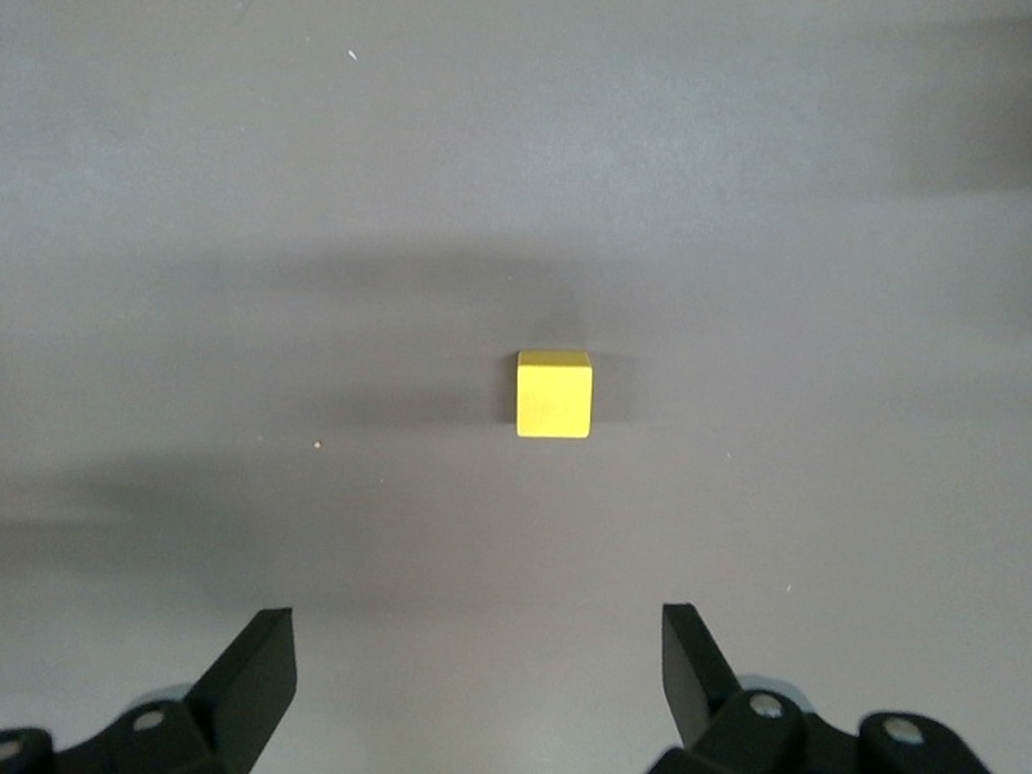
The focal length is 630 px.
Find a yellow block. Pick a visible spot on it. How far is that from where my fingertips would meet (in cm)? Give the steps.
Where the fingertips would meet: pixel (478, 616), depth ~ 16.4 cm
Yellow block: pixel (553, 379), depth ~ 41.3 cm
Ahead = object depth - fingertip depth = 41.3 - 16.4 = 24.9 cm
Right of the fingertips ~ 3.3 cm
Down from the fingertips ~ -6.6 cm
Total distance = sqrt(ahead**2 + right**2 + down**2) = sqrt(24.9**2 + 3.3**2 + (-6.6)**2) = 26.0 cm
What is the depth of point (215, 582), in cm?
52.0
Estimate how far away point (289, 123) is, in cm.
41.8
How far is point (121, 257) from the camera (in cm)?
44.6
